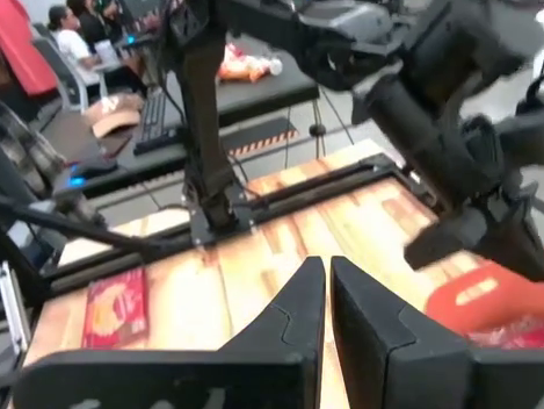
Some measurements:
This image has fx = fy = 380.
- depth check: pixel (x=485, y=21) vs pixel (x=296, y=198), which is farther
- pixel (x=296, y=198)
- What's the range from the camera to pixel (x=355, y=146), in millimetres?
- 917 millimeters
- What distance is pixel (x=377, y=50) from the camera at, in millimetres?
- 281 millimeters
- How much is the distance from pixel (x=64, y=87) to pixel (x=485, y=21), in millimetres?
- 4006 millimeters
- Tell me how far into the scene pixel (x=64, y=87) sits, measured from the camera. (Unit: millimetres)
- 3540 millimeters
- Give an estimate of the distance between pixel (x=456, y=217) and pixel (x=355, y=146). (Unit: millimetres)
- 685 millimeters
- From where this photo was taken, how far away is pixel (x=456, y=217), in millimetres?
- 254 millimeters
